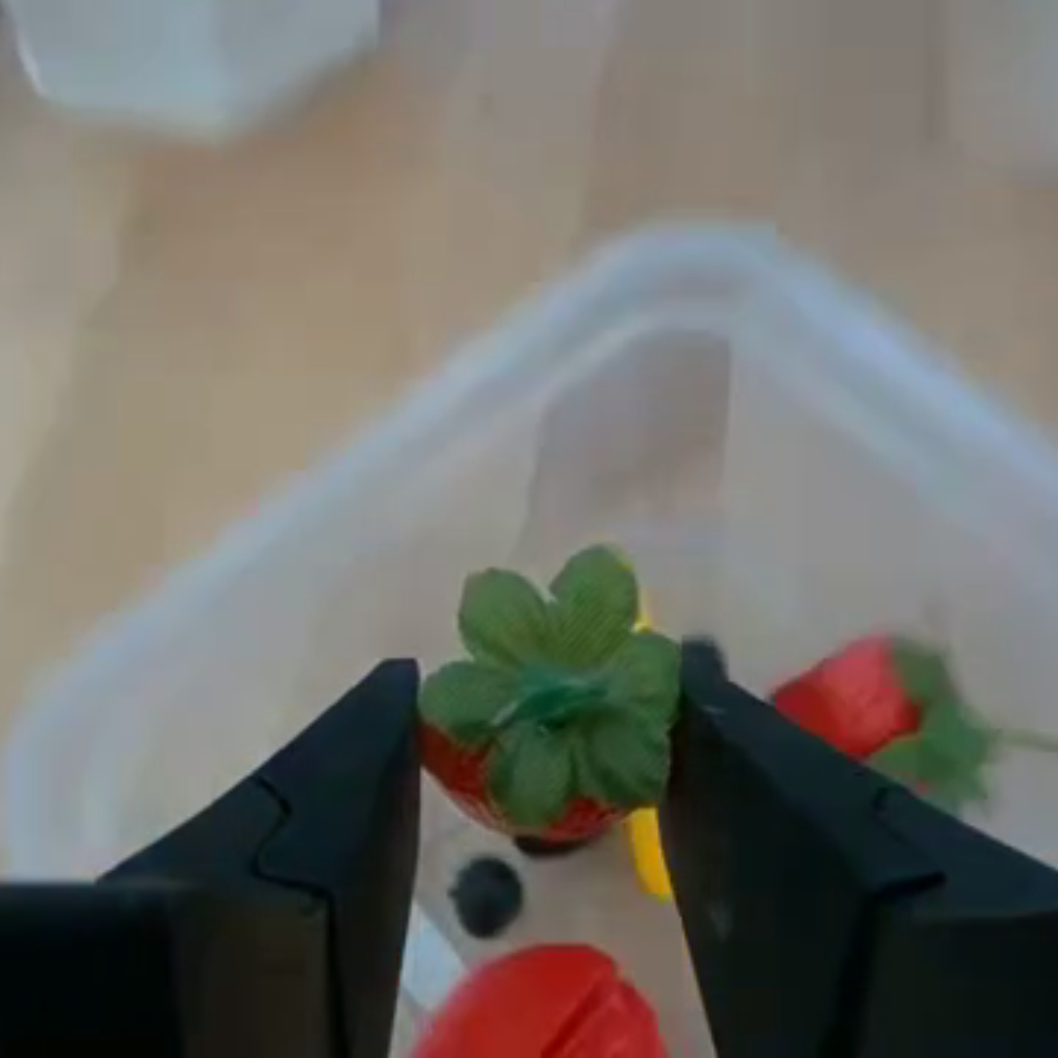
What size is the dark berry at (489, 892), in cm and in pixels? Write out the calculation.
Actual span ≈ 1.4 cm
Edges: (461, 921), (513, 869)
Apparent span = √((513 - 461)² + (921 - 869)²) = 74 px
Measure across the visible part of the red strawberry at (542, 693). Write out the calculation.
Actual span ≈ 2.5 cm
Edges: (418, 693), (677, 693)
Apparent span = 677 - 418 = 259 px
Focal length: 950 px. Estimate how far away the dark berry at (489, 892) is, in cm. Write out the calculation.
Distance = focal length × actual span / apparent span = 950 × 1.4 / 74 = 18.0 cm
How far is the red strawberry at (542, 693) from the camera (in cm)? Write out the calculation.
Distance = focal length × actual span / apparent span = 950 × 2.5 / 259 = 9.2 cm
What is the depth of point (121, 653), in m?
0.220
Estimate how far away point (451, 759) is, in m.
0.094
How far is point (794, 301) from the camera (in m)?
0.233
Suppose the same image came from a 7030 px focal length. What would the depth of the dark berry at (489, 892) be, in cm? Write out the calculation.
Distance = focal length × actual span / apparent span = 7030 × 1.4 / 74 = 133.0 cm
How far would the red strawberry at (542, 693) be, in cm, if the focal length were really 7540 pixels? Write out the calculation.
Distance = focal length × actual span / apparent span = 7540 × 2.5 / 259 = 72.8 cm
